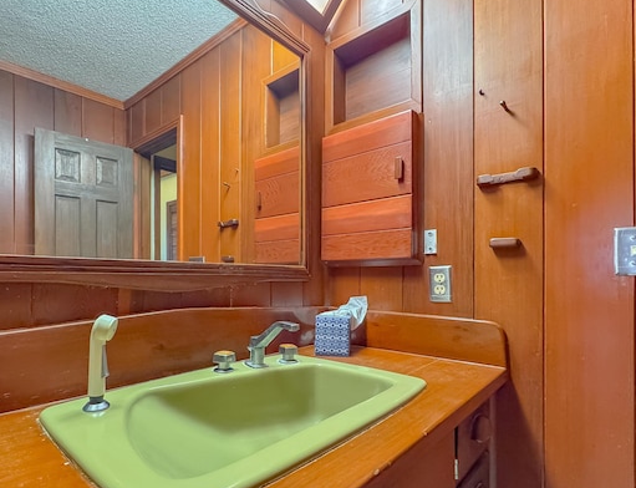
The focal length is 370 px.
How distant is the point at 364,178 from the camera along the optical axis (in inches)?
45.8

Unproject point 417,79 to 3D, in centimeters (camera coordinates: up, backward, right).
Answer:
(49, -109, 30)

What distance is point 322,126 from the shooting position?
1.31 m

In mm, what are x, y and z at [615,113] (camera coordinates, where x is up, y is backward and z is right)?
(278, -771, 636)

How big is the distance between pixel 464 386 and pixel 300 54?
112 centimetres

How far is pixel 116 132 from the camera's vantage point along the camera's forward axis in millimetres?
826

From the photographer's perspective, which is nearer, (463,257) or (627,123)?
(627,123)

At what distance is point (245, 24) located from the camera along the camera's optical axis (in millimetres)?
1106

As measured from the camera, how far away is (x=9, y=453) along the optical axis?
480 millimetres

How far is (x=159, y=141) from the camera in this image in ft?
3.03

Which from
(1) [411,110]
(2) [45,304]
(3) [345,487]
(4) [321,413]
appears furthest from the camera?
(1) [411,110]

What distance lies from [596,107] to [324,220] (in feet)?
2.60

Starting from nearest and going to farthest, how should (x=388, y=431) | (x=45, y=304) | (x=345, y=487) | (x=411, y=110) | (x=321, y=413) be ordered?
(x=345, y=487)
(x=388, y=431)
(x=45, y=304)
(x=321, y=413)
(x=411, y=110)

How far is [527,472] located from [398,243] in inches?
25.3

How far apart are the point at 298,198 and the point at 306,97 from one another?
35 centimetres

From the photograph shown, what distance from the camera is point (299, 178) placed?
125 centimetres

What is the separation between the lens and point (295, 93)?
4.17 feet

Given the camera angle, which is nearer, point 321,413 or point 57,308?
point 57,308

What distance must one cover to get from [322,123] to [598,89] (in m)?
0.79

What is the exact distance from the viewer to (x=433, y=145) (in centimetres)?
106

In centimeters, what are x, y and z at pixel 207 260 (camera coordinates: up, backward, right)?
(-4, -97, -29)

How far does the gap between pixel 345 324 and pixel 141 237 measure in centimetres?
58

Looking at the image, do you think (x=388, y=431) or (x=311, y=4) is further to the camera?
(x=311, y=4)
